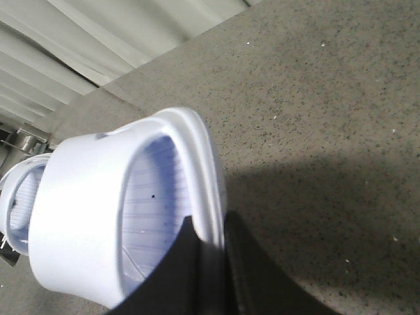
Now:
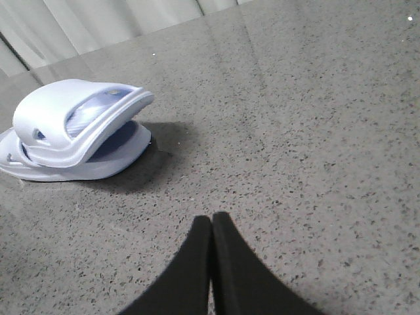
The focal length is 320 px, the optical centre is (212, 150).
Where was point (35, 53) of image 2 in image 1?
[97, 74]
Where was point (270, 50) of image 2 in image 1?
[338, 89]
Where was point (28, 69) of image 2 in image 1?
[98, 87]
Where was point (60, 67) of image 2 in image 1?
[122, 87]
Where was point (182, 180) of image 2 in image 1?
hidden
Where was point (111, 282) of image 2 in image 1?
out of view
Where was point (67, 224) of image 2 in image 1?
out of view
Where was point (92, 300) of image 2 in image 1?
out of view
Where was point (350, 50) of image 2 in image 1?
out of view
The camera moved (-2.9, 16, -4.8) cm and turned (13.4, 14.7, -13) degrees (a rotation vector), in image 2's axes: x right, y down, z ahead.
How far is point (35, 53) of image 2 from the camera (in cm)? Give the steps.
Same point in image 1: (97, 74)
Lens distortion: small
With the camera's turn undone = (97, 74) rotated by (-13.4, -14.7, 13) degrees = (14, 110)
Parallax in y = 110 - 53 = 57 px
Pixels from centre = 110 - 150 = -40 px
Depth = (focal length * move down - pixels from centre * move ahead) / parallax = (320 * 16 - (-40) * (-4.8)) / 57 = (5120 - 192) / 57 = 4928 / 57 = 86.5 cm
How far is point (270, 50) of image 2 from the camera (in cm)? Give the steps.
Same point in image 1: (338, 89)
Lens distortion: small
With the camera's turn undone = (338, 89) rotated by (-13.4, -14.7, 13) degrees = (251, 185)
Parallax in y = 185 - 50 = 135 px
Pixels from centre = 185 - 150 = 35 px
Depth = (focal length * move down - pixels from centre * move ahead) / parallax = (320 * 16 - 35 * (-4.8)) / 135 = (5120 - (-168)) / 135 = 5288 / 135 = 39.2 cm
